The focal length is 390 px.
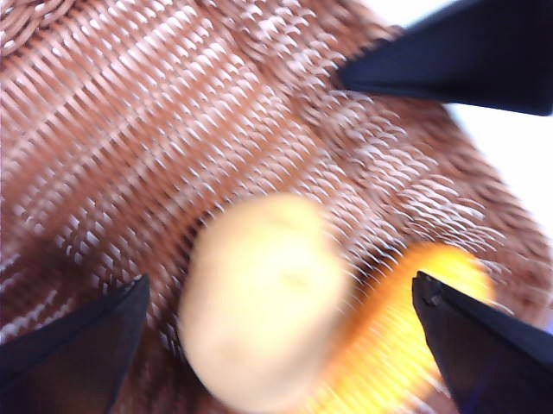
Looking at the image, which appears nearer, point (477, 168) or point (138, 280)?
point (138, 280)

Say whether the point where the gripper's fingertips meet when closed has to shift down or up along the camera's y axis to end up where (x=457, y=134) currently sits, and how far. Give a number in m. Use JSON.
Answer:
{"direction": "up", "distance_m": 0.063}

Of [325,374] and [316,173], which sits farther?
[316,173]

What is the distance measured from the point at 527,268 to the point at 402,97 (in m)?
0.112

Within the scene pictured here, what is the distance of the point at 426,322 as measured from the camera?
0.313 feet

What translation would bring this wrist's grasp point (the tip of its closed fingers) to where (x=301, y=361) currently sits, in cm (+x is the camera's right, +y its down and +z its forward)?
(0.8, 4.0, 3.7)

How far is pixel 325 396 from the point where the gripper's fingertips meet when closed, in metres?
0.075

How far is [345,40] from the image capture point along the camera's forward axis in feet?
0.614

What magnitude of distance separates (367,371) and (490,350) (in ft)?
0.372

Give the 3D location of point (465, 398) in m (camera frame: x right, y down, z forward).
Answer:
(0.034, 0.035, 0.073)

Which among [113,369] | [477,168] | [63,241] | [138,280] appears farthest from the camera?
[477,168]

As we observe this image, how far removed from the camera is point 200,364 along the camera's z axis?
16.1cm

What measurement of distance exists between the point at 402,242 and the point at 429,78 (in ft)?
0.287

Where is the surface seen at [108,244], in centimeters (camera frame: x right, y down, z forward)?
(-7.7, 1.6, 17.3)

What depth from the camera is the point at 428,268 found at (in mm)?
195

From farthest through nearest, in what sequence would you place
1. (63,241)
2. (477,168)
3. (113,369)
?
(477,168), (63,241), (113,369)

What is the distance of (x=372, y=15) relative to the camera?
185mm

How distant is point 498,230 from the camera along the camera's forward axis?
20.6 cm

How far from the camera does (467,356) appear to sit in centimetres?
8.0

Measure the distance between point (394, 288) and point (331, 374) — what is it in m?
0.050

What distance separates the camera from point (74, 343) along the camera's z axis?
0.077 meters

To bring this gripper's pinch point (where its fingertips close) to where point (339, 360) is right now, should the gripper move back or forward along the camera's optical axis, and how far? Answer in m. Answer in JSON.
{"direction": "forward", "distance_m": 0.049}

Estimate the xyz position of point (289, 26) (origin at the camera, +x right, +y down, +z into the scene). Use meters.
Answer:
(0.003, -0.085, 0.184)

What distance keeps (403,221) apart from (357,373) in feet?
0.276

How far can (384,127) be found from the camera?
0.200 metres

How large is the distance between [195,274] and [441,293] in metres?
0.106
